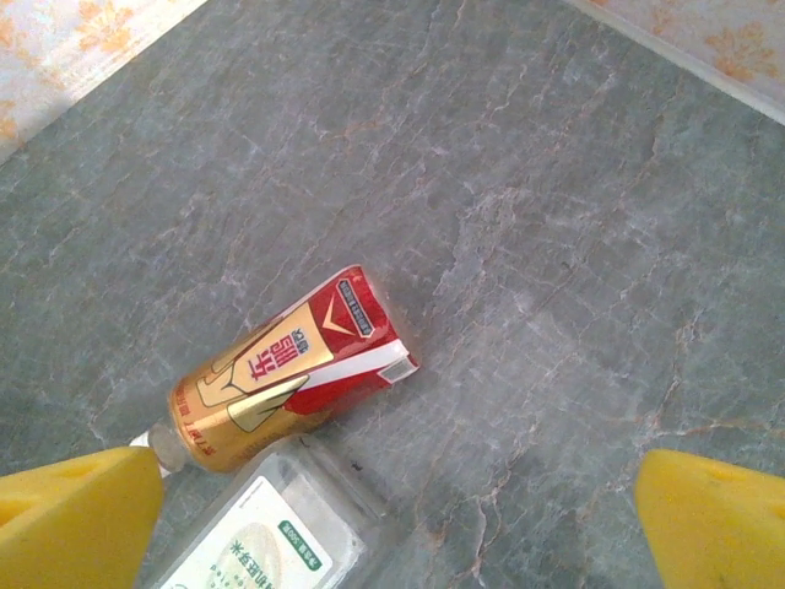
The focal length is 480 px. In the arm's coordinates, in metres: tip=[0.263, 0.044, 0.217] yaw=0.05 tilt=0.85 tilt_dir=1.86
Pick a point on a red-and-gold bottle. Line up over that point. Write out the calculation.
Red-and-gold bottle: pixel (288, 369)
Going straight down, the gripper lands at: (491, 471)
Gap right in the image ≈ -0.100 m
Gap up in the image ≈ 0.052 m
Image right, in the arm's axes = (cos(yaw), sin(yaw)) = (cos(0.05), sin(0.05)) = (0.999, 0.050)
Image up, in the arm's axes = (-sin(yaw), cos(yaw)) = (-0.050, 0.999)
Move = gap right * image right + gap up * image up = -0.100 * (0.999, 0.050) + 0.052 * (-0.050, 0.999) = (-0.103, 0.047) m
Target = tip + move = (0.263, 0.044) + (-0.103, 0.047) = (0.160, 0.091) m
Length of the move = sqrt((-0.103)^2 + 0.047^2) = 0.113 m
Lined up before the move (within 0.02 m)? 0.113 >= 0.02, so no
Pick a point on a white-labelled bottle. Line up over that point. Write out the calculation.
White-labelled bottle: pixel (264, 540)
Going straight down, the gripper lands at: (491, 471)
Gap right in the image ≈ -0.114 m
Gap up in the image ≈ -0.033 m
Image right, in the arm's axes = (cos(yaw), sin(yaw)) = (cos(0.05), sin(0.05)) = (0.999, 0.050)
Image up, in the arm's axes = (-sin(yaw), cos(yaw)) = (-0.050, 0.999)
Move = gap right * image right + gap up * image up = -0.114 * (0.999, 0.050) + (-0.033) * (-0.050, 0.999) = (-0.112, -0.039) m
Target = tip + move = (0.263, 0.044) + (-0.112, -0.039) = (0.151, 0.005) m
Length of the move = sqrt((-0.112)^2 + (-0.039)^2) = 0.119 m
Lined up before the move (within 0.02 m)? 0.119 >= 0.02, so no
